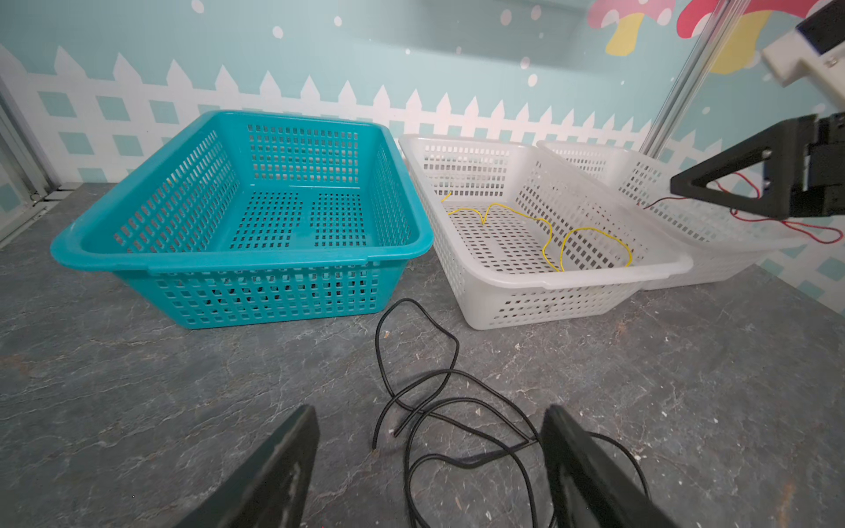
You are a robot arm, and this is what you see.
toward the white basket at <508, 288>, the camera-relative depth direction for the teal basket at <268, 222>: closer
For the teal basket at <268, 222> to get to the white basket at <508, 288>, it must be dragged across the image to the right.
